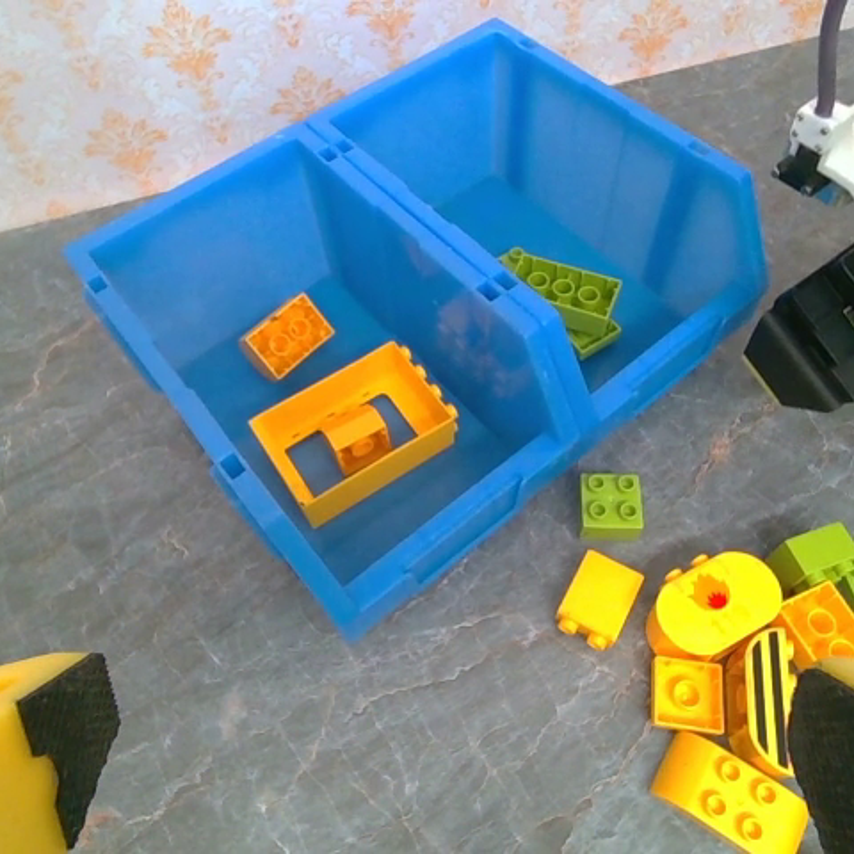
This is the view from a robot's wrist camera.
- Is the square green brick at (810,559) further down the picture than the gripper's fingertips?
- No.
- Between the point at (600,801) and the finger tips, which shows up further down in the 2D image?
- The point at (600,801) is further down in the 2D image.
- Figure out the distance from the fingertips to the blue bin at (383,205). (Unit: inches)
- 12.4 in in a straight line.
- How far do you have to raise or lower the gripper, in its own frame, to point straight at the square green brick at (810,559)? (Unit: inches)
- You'd move 5.3 in down.
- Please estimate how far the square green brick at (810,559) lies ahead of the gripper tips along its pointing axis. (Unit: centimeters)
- The square green brick at (810,559): 21.5 cm.
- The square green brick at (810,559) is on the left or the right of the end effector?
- From what I can see, right.
